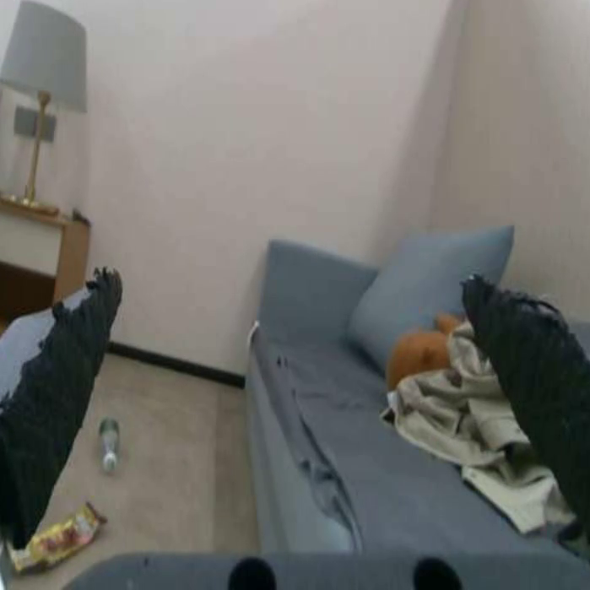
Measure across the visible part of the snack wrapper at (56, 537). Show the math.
Real size ≈ 7.0 cm
Edges: (50, 527), (68, 557)
Apparent size = √((68 − 50)² + (557 − 527)²) = 35 px
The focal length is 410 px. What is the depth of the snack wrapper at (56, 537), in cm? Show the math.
Distance = focal length × real size ÷ apparent size = 410 × 7.0 ÷ 35 = 82.0 cm
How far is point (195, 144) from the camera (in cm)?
195.9
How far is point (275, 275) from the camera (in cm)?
188.1
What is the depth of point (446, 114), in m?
2.055
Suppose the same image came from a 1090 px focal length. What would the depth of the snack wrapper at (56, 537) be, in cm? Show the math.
Distance = focal length × real size ÷ apparent size = 1090 × 7.0 ÷ 35 = 218.0 cm
